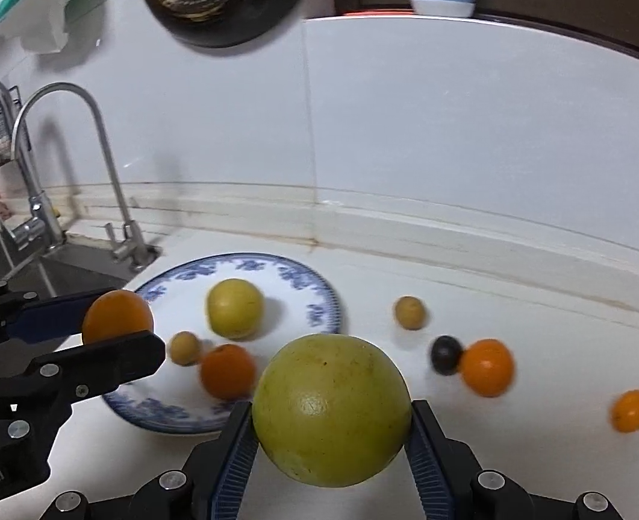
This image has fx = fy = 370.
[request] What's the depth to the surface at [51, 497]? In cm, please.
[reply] Roughly 16.8cm.
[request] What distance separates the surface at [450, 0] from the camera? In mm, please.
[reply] Roughly 256mm.
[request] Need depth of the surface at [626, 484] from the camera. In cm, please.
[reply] Maybe 14.7cm.
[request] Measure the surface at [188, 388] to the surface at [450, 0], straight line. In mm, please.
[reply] They're about 387mm apart.
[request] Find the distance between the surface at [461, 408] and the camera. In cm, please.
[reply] The depth is 22.5cm.
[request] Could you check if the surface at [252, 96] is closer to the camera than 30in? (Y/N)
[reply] Y
